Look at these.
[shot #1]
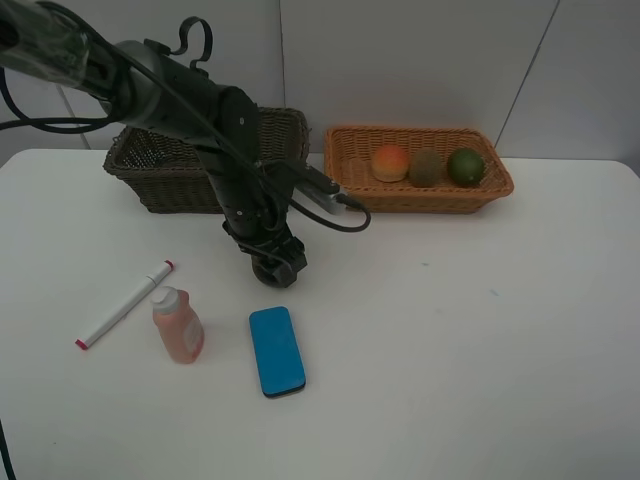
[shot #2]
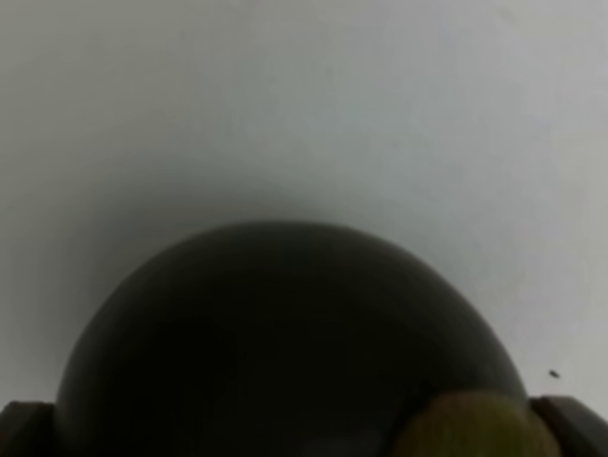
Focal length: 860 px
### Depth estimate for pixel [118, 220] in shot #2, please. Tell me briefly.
Roughly 12.9 cm.

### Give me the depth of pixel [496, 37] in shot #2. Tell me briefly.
Looks like 13.1 cm.

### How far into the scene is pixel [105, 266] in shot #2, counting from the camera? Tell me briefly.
Looks like 13.1 cm.

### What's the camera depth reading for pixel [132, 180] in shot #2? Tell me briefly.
12.8 cm.

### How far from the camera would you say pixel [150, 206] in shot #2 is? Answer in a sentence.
I'd estimate 13.0 cm.

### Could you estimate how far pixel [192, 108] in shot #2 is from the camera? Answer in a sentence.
It's about 12.7 cm away.

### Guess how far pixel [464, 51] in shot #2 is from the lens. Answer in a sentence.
The depth is 13.1 cm.

